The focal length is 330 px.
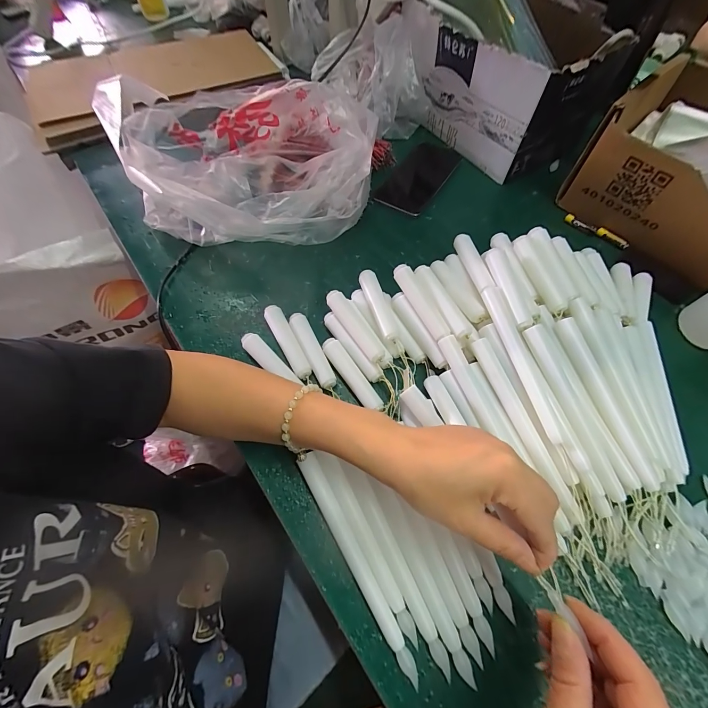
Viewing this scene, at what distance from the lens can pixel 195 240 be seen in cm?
42.4

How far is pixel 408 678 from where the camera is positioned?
0.229 meters

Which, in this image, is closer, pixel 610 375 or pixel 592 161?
pixel 610 375

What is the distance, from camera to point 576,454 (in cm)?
26.2

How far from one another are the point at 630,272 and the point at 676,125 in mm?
189

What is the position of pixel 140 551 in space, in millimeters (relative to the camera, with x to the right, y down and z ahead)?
(-177, 164, 275)

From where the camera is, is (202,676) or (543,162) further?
(543,162)

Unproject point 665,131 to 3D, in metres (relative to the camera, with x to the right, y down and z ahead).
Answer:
(0.378, -0.270, 0.402)

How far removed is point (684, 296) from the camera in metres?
0.378

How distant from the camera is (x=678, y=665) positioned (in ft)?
0.776

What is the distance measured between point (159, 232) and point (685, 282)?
638 millimetres

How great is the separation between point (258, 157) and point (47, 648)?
0.493 meters

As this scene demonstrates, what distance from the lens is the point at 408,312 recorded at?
0.346 m

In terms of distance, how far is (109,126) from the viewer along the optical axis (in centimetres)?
43.3

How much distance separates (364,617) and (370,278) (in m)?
0.304

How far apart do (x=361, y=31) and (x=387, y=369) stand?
462mm

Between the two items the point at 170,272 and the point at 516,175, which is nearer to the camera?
the point at 170,272

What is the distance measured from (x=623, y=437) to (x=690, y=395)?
0.413ft

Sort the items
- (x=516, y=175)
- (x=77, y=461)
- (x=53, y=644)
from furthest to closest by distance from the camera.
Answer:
(x=516, y=175)
(x=77, y=461)
(x=53, y=644)

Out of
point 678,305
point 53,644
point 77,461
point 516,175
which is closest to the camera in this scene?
point 53,644

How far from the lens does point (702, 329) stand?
0.351 metres

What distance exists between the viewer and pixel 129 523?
0.848 ft

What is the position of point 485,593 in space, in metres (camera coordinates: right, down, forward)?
(0.099, 0.180, 0.249)
